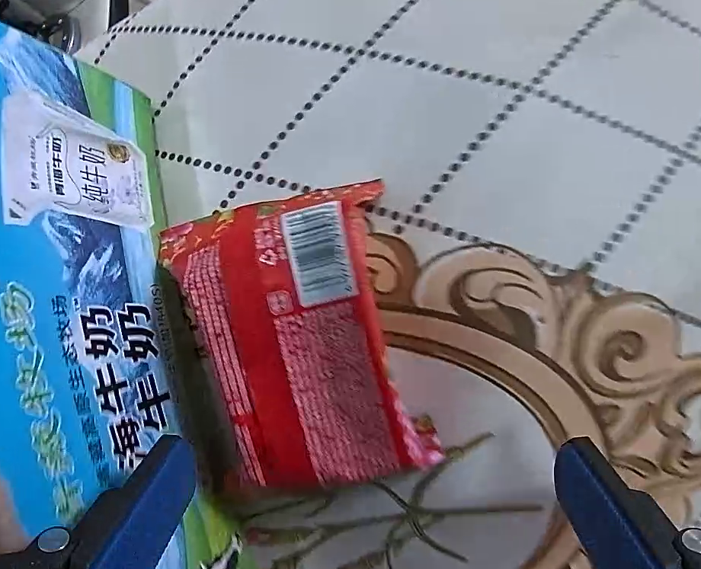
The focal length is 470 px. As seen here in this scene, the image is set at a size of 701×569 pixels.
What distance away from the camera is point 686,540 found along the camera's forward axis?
0.201ft

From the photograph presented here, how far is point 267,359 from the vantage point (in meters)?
0.141

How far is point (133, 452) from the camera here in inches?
4.76

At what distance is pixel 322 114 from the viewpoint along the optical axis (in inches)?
6.50

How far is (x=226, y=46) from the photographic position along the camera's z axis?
0.175 metres

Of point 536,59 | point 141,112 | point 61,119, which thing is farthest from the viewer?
point 141,112

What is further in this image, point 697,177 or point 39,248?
point 697,177

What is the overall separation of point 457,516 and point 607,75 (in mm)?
173

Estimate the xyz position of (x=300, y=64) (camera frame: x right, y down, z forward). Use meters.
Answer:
(-0.020, -0.086, 0.167)

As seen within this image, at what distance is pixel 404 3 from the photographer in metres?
0.156

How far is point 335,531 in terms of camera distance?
168 millimetres

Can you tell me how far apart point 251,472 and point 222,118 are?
13.4 cm

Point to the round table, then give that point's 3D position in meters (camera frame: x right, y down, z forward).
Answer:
[643,97], at (0.105, -0.070, 0.136)

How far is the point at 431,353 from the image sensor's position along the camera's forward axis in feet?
0.518

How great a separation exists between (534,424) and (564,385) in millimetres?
17

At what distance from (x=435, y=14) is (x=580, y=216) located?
0.092 metres

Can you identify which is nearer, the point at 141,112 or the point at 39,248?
the point at 39,248

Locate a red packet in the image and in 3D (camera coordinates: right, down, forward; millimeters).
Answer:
(300, 342), at (-15, 17, 141)

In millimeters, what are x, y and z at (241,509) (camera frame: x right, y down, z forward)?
(-47, 94, 177)
